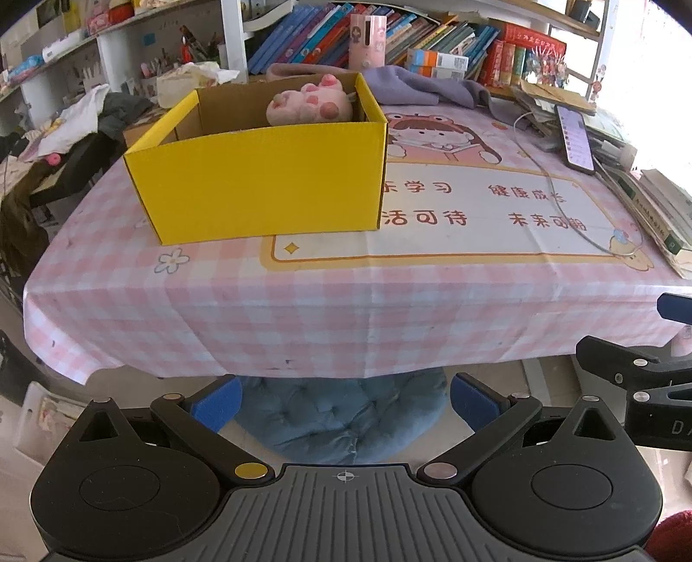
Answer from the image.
Between the pink plush toy at x=310, y=106 and the blue cushioned chair at x=342, y=414, the one that comes first in depth is the pink plush toy.
From the lens, the yellow cardboard box at x=263, y=180 is about 262 millimetres away.
The picture puts the pink checked table at x=328, y=302 at a depth of 291 millimetres.
The picture puts the spot at x=174, y=205 at a depth of 269 millimetres.
